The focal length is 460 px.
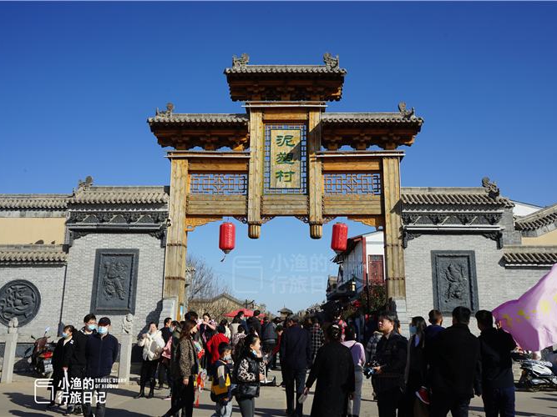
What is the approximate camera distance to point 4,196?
749 inches

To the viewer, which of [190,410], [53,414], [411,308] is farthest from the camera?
[411,308]

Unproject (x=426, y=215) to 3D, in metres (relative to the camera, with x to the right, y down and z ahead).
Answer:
(4.26, 0.20, 13.24)

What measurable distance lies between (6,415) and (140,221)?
23.0ft

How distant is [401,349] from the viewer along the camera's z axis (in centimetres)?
517

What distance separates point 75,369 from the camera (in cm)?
694

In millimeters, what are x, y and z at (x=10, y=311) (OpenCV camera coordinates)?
(-7550, 2904, 13289)

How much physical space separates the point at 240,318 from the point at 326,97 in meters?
7.25

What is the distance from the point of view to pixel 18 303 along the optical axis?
43.8 feet

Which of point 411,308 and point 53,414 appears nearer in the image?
point 53,414

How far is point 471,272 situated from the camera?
12.8 metres

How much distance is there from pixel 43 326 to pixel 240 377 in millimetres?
9797

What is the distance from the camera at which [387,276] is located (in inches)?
509

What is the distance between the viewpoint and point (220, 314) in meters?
40.5

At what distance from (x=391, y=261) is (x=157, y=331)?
6.74 metres

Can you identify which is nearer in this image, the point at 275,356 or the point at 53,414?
the point at 53,414

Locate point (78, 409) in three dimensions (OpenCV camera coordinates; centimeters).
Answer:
(-315, 319, 742)

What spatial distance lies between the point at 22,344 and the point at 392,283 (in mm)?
10131

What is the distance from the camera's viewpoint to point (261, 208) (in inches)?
532

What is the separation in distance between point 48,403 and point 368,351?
18.1 ft

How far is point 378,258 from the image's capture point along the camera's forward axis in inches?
1305

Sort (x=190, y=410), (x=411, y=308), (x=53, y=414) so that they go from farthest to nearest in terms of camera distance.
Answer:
(x=411, y=308) → (x=53, y=414) → (x=190, y=410)

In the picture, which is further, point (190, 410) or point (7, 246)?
point (7, 246)
